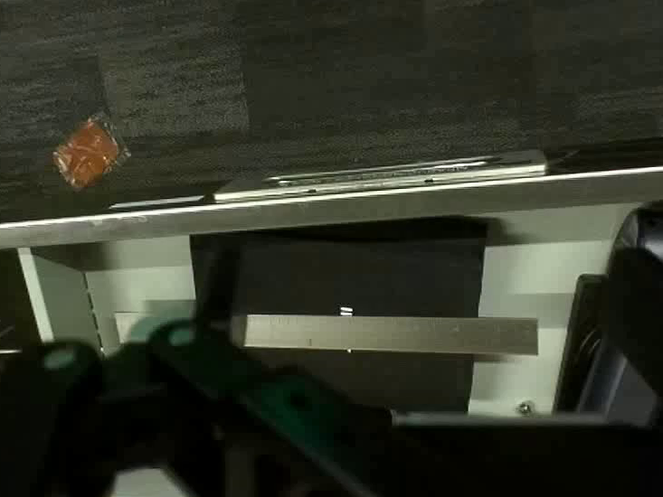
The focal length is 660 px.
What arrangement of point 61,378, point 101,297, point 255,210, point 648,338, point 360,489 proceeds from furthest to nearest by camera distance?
1. point 101,297
2. point 255,210
3. point 648,338
4. point 61,378
5. point 360,489

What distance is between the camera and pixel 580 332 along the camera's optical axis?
17.35 inches

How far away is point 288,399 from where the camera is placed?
0.294 ft

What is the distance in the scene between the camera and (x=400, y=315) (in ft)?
1.486

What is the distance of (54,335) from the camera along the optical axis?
1.729 feet

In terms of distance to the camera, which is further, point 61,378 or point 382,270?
point 382,270

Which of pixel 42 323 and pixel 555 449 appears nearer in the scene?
pixel 555 449

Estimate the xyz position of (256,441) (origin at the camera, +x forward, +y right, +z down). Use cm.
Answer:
(9.0, -1.0, 2.6)

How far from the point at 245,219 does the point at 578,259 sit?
21.9 cm

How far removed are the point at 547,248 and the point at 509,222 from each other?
3.0cm

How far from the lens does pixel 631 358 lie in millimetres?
151

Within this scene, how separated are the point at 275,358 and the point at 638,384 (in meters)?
0.236

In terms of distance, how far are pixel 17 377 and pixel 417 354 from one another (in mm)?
375

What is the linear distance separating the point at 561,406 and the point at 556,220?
0.128 metres

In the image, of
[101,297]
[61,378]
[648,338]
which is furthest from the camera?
[101,297]

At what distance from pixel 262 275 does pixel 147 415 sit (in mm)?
354

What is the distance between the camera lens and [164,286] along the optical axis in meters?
0.521

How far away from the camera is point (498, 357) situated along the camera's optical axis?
45.8cm

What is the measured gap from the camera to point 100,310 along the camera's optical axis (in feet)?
1.785

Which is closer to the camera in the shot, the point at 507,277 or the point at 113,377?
the point at 113,377

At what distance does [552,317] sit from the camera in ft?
1.497

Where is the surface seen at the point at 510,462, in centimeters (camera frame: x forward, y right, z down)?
(8.8, 2.3, 2.8)

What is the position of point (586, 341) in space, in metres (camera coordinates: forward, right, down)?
(0.434, 0.164, 0.060)
